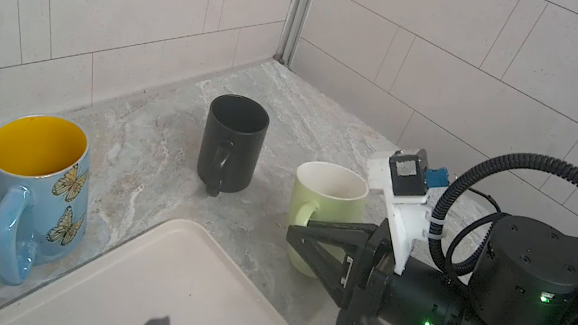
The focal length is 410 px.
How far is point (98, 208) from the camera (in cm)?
47.8
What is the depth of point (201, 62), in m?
0.79
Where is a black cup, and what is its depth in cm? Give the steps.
Location: (222, 136)
Endpoints: (202, 140), (259, 153)
Apparent size = √((259 − 202)² + (153 − 140)²) = 58 px
Real size ≈ 7.5 cm
Distance = focal length × real size ÷ apparent size = 410 × 7.5 ÷ 58 = 53.0 cm
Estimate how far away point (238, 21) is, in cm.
81.5
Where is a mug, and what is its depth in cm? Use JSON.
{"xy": [36, 151], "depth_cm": 41.0}
